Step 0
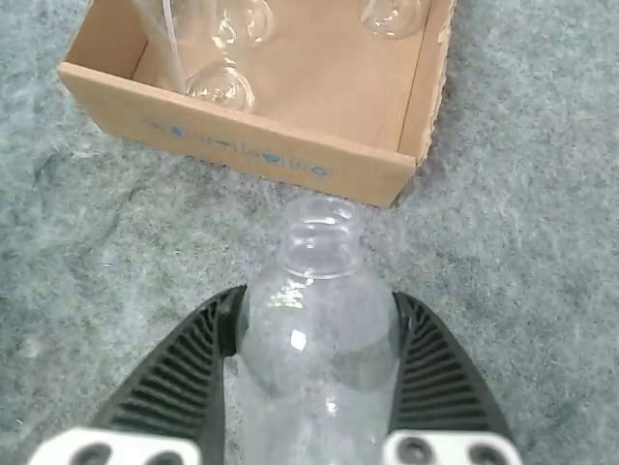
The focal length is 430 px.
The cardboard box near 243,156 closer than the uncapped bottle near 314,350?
No
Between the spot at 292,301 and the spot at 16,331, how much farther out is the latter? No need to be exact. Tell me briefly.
It's 8 cm deeper.
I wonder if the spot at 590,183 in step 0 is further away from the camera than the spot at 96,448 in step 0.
Yes
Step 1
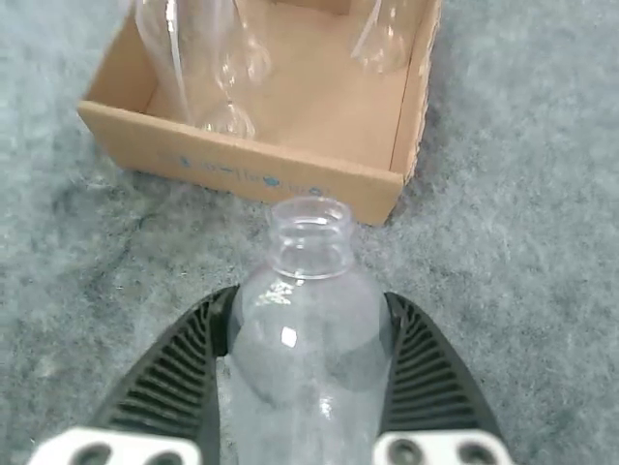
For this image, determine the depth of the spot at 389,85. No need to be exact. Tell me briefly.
I'd say 27 cm.
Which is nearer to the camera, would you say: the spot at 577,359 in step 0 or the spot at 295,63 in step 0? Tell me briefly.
That would be the spot at 577,359 in step 0.
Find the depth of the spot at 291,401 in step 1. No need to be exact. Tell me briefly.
The spot at 291,401 in step 1 sits about 12 cm away.
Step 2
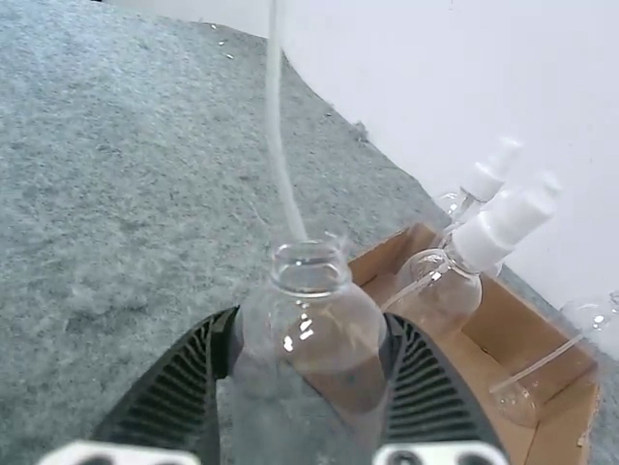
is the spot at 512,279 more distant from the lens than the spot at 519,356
Yes
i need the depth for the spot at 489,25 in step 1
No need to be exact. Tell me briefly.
It's roughly 29 cm from the lens.
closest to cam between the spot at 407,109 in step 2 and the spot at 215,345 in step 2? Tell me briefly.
The spot at 215,345 in step 2.
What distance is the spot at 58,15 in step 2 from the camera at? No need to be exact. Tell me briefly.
Somewhere near 41 cm.
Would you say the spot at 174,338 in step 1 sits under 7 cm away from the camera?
No
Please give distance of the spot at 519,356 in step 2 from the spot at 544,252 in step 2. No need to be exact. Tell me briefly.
Just about 15 cm.
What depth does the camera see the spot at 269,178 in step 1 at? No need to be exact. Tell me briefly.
It's roughly 21 cm from the lens.
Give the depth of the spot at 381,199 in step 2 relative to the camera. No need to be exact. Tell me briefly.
Approximately 42 cm.
